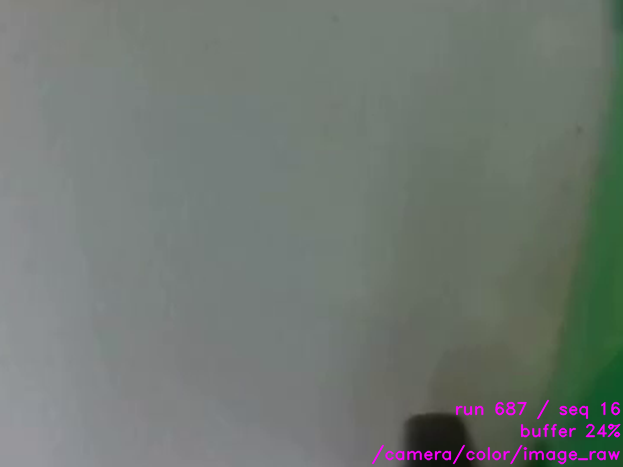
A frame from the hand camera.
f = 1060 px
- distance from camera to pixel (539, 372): 12 cm
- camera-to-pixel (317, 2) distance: 11 cm
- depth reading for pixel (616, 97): 12 cm
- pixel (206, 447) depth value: 13 cm
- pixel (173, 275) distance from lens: 12 cm
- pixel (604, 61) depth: 11 cm
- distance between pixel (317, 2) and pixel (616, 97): 3 cm
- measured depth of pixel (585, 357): 12 cm
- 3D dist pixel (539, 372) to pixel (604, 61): 4 cm
